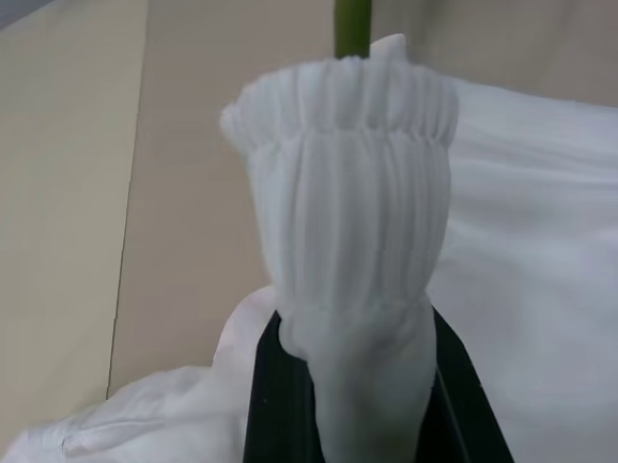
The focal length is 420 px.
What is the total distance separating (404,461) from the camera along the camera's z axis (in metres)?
0.06

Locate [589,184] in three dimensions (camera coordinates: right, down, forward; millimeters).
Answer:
(134, -23, 203)

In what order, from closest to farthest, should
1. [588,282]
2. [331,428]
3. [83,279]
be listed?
1. [331,428]
2. [588,282]
3. [83,279]

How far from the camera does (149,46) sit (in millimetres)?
433

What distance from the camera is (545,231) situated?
20.0 cm

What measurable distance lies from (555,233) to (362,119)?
0.17 m

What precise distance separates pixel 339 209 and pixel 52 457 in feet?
0.66

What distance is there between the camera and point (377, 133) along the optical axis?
6.1 cm

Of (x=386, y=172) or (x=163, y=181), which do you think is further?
(x=163, y=181)

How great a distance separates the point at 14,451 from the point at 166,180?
0.629 feet

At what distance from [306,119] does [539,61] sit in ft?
0.80

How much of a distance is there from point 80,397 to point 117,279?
0.08 metres

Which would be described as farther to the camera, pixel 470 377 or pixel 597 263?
pixel 597 263

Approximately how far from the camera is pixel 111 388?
0.24 metres

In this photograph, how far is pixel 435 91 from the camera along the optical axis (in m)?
0.07

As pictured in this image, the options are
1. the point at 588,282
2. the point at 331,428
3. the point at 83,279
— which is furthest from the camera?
the point at 83,279

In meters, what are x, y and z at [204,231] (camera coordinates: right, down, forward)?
(-0.067, 0.000, 0.272)

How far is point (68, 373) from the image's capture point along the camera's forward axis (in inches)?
10.55

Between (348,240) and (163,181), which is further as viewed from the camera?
(163,181)

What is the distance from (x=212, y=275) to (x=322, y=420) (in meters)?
0.20

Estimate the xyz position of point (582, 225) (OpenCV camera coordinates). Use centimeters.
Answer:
(12.6, -0.3, 19.6)

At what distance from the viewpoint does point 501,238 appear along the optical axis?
0.20 m

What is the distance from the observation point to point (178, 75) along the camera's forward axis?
0.39m
